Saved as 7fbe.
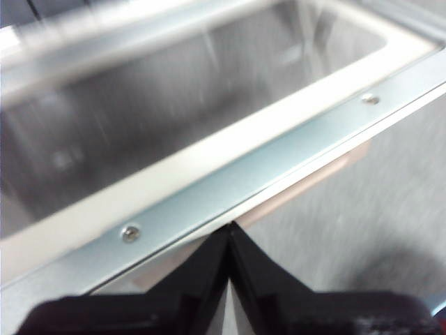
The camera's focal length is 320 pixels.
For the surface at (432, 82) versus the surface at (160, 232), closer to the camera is the surface at (160, 232).
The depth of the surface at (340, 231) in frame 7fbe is 25.7 cm.
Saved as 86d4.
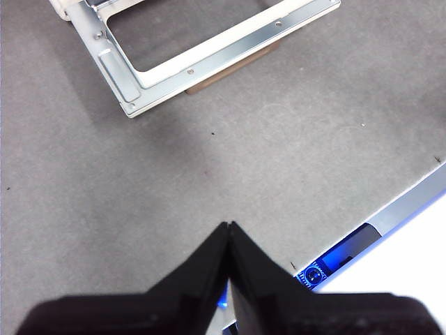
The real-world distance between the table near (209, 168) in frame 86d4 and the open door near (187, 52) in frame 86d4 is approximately 13.4 cm.
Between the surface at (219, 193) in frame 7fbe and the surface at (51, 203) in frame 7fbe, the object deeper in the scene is the surface at (51, 203) in frame 7fbe.
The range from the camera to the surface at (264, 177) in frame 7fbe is 12.5 cm.
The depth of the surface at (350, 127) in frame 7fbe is 13.4 cm.
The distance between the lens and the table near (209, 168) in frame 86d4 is 37.1 cm.
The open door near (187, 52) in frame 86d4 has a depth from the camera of 36.3 cm.
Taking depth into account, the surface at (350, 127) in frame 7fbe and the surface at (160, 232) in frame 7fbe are 8.9 cm apart.
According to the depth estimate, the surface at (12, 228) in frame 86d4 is 34.5 cm from the camera.
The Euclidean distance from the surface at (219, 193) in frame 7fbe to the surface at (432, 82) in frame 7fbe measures 11.0 cm.
